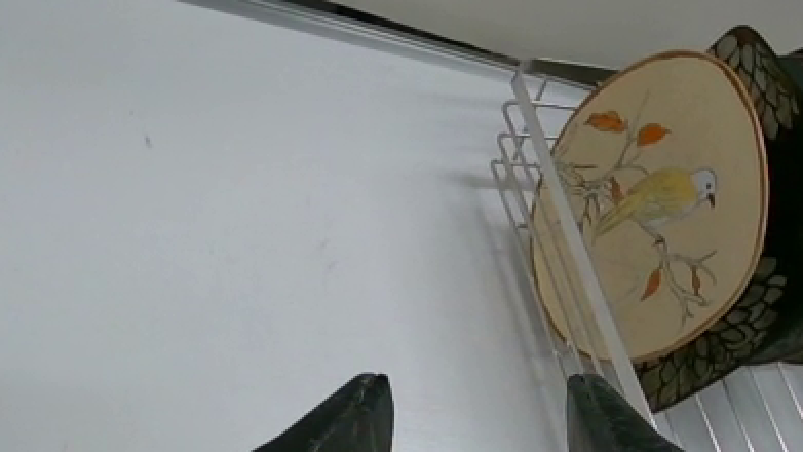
- Can you tell how far the painted bird is from the camera?
- approx. 49.7 cm
- To get my fingers lined up with the painted bird, which way and how far do I move sideways?
- 10.7 cm to the right
- How far into the scene is the tan plate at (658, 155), counting from the camera?
- approx. 50.8 cm
